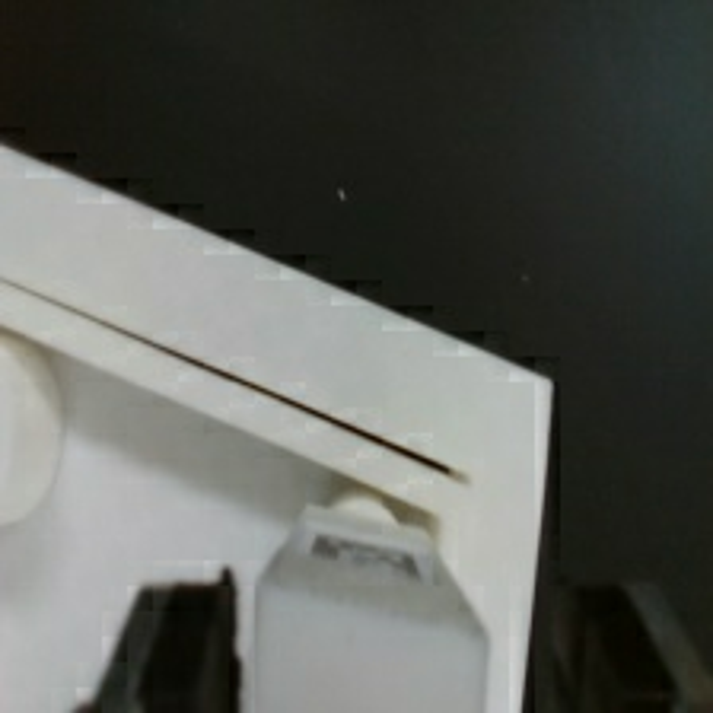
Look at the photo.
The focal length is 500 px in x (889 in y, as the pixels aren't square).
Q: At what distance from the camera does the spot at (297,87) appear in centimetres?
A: Somewhere near 17.3 cm.
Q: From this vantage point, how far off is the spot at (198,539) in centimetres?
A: Around 16.1 cm.
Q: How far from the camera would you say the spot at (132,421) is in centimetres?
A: About 16.2 cm from the camera.
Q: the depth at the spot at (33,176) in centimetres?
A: Around 13.8 cm.
